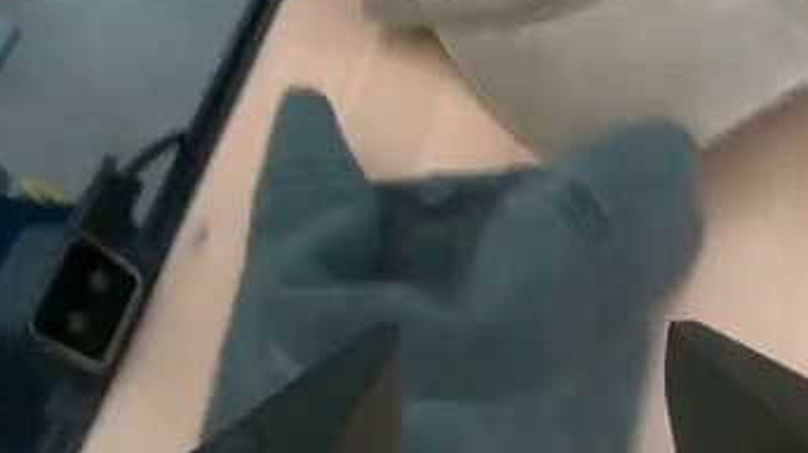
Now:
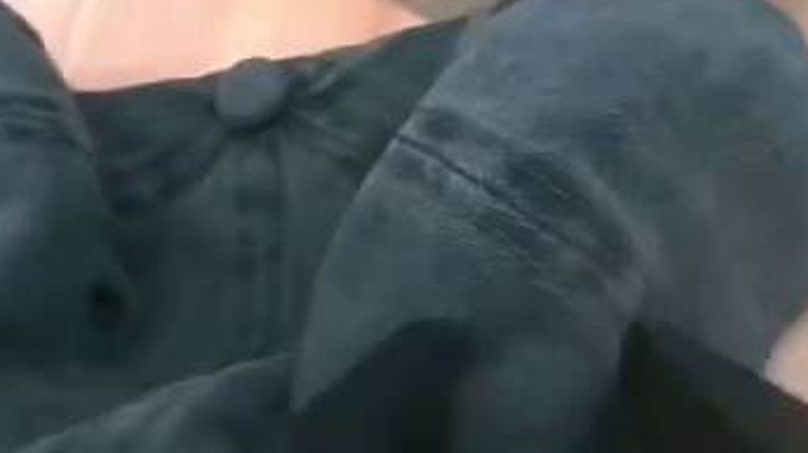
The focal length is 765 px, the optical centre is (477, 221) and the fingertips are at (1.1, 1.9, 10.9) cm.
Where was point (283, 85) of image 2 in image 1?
[454, 190]
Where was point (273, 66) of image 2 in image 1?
[451, 181]
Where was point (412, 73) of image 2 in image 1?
[524, 187]
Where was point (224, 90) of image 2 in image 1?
[424, 191]
